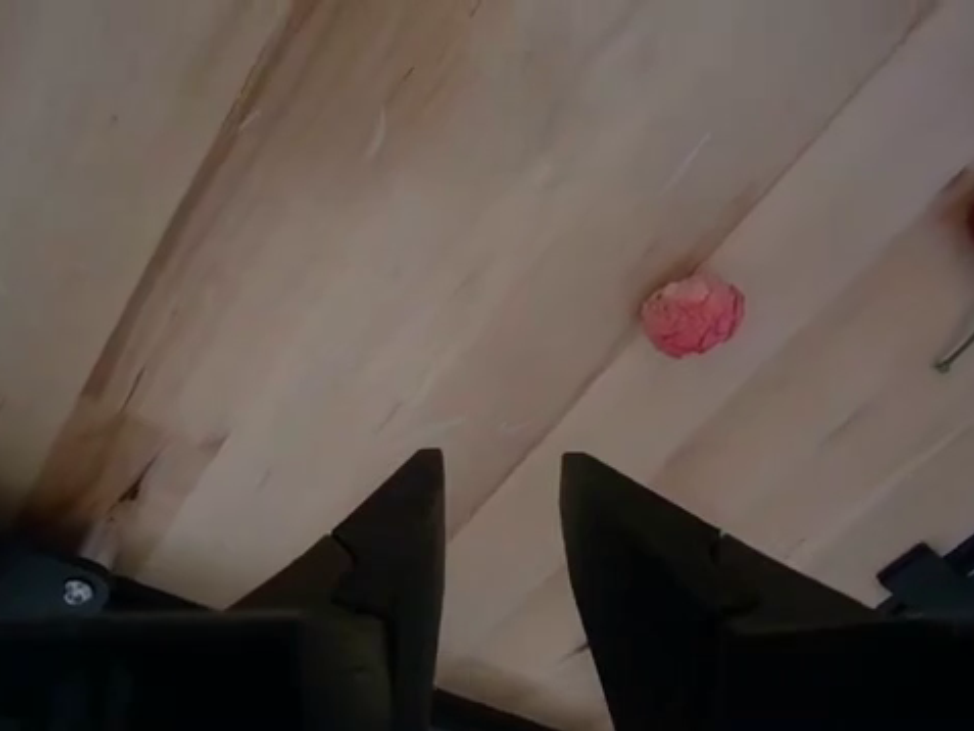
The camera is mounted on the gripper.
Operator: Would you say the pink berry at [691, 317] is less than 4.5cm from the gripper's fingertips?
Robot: no
